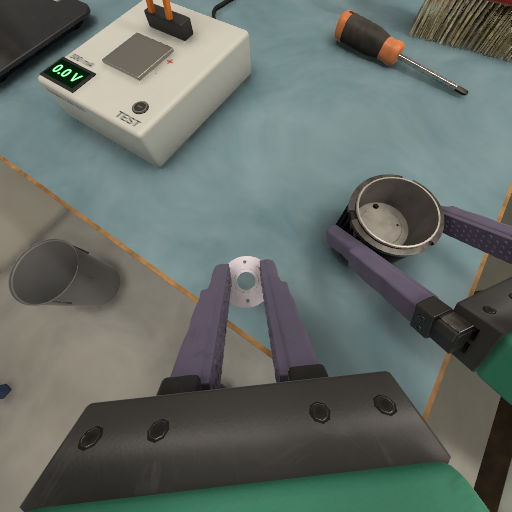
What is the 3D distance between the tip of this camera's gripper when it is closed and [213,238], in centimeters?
8.2

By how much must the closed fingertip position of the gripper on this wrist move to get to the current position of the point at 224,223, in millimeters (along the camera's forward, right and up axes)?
(71, -26, 48)

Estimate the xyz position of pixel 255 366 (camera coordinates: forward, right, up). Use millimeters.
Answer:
(877, -2, -448)

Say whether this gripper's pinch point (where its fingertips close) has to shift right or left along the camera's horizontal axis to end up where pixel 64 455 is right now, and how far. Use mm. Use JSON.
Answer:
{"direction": "left", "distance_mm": 32}

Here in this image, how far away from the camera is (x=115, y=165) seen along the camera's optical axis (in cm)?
27.0

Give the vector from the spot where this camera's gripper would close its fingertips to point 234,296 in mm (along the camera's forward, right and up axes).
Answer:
(-4, -8, -19)

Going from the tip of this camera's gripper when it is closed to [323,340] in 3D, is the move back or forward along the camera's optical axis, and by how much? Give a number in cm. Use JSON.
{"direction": "forward", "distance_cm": 3.0}

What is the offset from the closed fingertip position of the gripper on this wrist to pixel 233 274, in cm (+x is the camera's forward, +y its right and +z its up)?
(0.3, -0.9, -0.2)

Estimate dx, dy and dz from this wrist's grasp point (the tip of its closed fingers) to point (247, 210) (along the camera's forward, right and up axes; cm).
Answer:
(7.6, -0.1, 6.3)

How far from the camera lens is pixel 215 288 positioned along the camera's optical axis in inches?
5.02

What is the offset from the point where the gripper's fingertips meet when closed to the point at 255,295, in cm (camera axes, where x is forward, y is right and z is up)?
(-0.4, 0.8, -1.8)

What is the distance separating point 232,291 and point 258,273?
0.024 meters

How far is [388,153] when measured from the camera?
26.1cm

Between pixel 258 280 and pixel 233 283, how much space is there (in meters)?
0.019

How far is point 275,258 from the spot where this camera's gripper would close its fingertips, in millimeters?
64

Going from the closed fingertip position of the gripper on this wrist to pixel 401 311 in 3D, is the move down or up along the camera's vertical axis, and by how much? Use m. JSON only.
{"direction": "down", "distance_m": 0.023}

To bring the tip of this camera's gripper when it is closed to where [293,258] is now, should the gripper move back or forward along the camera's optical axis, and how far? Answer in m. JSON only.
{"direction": "forward", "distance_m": 0.056}

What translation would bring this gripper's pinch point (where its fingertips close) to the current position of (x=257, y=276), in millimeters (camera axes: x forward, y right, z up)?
(1, 9, -4)

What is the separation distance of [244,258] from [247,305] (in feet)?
0.123

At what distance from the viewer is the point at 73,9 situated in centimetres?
35.3
